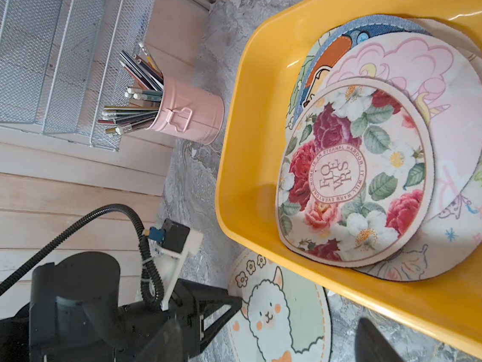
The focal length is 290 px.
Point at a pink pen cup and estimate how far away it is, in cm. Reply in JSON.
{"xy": [190, 112], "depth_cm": 48.0}
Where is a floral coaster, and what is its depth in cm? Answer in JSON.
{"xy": [356, 180], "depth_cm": 27.6}
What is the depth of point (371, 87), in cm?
28.1
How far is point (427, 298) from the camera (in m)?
0.207
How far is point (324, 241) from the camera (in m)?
0.278
